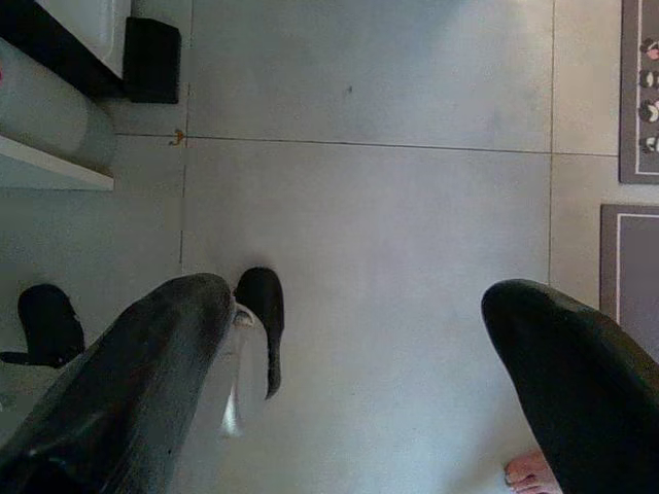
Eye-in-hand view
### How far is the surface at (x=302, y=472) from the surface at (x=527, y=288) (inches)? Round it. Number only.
26

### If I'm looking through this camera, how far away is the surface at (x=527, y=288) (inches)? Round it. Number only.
4

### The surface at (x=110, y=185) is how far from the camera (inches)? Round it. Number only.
24

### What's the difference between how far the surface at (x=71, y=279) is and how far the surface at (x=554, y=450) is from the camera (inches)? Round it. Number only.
22

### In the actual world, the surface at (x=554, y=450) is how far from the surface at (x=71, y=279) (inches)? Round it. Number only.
27

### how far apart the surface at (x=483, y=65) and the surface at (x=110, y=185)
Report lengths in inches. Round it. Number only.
24

